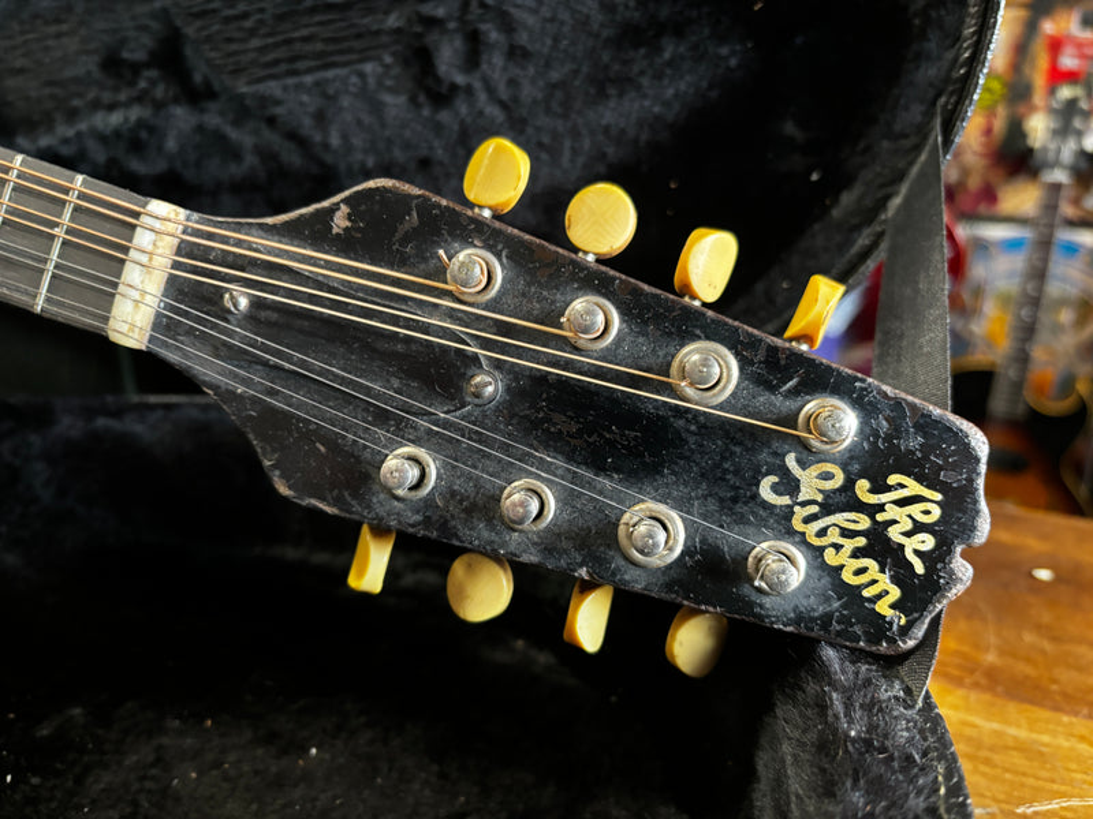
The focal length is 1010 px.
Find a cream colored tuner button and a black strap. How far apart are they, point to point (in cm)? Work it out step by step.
Cream colored tuner button: pixel (496, 176), depth ≈ 19.9 cm
Black strap: pixel (918, 329), depth ≈ 22.3 cm
Gap across the image ≈ 9.6 cm
Depth gap = 22.3 - 19.9 = 2.4 cm
Straight-line distance = √(gap across the image² + depth gap²) = √(9.6² + 2.4²) = 9.9 cm
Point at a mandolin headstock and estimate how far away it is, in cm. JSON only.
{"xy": [573, 414], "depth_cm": 20.2}
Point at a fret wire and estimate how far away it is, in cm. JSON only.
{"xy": [58, 242], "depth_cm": 22.4}
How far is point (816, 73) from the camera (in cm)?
25.1
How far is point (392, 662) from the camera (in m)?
0.267
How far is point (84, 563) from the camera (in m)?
0.307
